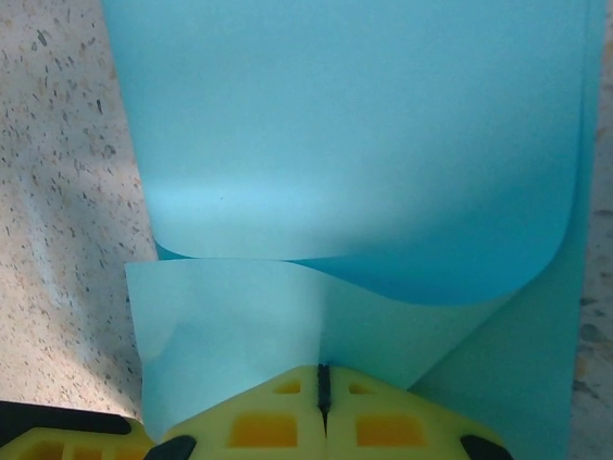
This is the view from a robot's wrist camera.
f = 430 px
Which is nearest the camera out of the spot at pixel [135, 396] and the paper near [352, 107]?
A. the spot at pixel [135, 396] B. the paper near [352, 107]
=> B
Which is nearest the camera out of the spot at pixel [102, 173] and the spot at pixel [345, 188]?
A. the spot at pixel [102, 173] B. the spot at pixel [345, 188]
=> B
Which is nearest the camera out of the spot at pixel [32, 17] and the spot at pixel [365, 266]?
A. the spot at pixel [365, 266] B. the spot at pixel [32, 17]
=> A
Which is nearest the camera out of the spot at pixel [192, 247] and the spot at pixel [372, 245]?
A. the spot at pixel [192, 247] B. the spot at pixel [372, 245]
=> B
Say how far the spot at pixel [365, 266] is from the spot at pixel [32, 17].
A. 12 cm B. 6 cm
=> A
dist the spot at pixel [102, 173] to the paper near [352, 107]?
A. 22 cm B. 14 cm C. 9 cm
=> C
